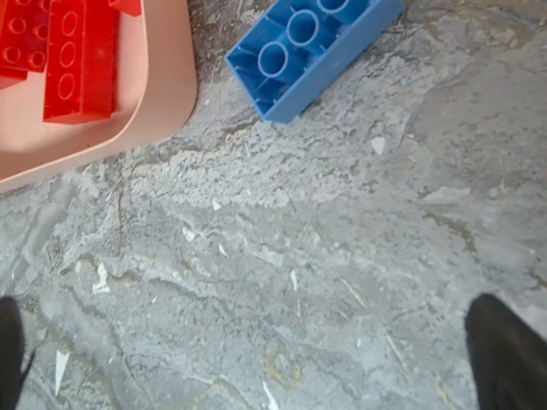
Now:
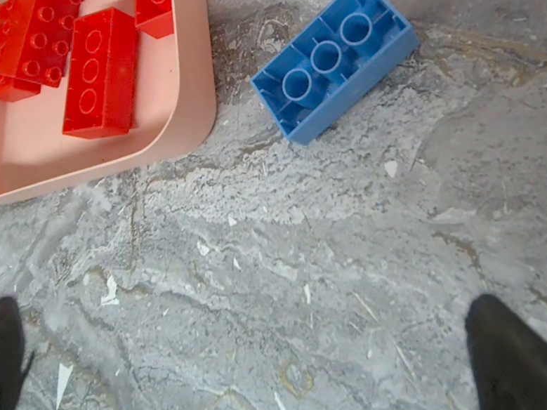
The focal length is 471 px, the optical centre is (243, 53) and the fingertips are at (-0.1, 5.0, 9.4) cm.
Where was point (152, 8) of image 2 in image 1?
out of view
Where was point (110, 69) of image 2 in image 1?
[86, 51]
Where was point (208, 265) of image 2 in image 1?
[194, 251]
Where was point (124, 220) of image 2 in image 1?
[112, 206]
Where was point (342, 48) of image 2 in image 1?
[319, 16]
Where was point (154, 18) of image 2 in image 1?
out of view
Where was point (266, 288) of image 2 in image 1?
[252, 275]
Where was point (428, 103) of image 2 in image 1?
[417, 72]
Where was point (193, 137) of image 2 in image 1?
[173, 119]
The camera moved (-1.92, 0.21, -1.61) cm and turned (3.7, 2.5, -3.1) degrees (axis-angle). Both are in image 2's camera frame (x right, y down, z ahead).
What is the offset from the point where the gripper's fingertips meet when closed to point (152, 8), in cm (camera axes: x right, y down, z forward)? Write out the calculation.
In image 1: out of view, so can't triangulate
Estimated depth ≈ 25.4 cm
Right of the camera = (x - centre x) × depth / focal length = (152 - 243) × 25.4 / 471 = -4.9 cm
Down from the camera = (y - centre y) × depth / focal length = (8 - 53) × 25.4 / 471 = -2.4 cm
Offset = (right, down, depth) - fingertips = (-4.9, -2.4, 25.4) - (-0.1, 5.0, 9.4) = (-4.8, -7.4, 16.0) cm
Between the fingers? no
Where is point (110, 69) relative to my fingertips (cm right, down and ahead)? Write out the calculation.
In image 1: (86, 51)
Lens distortion: small
With the camera's turn undone = (86, 51) rotated by (-3.7, -2.5, 3.1) degrees = (62, 72)
Shift in x = 62 - 110 = -48 px
Pixels from centre = 62 - 243 = -181 px
Depth = (focal length × move right - pixels from centre × move ahead) / shift = (471 × (-1.92) - (-181) × (-1.61)) / (-48) = (-904.32 - 291.41) / (-48) = -1195.73 / (-48) = 24.9 cm
Right of the camera = (x - centre x) × depth / focal length = (110 - 243) × 24.9 / 471 = -7.0 cm
Down from the camera = (y - centre y) × depth / focal length = (69 - 53) × 24.9 / 471 = 0.8 cm
Offset = (right, down, depth) - fingertips = (-7.0, 0.8, 24.9) - (-0.1, 5.0, 9.4) = (-6.9, -4.2, 15.5) cm
Between the fingers? no
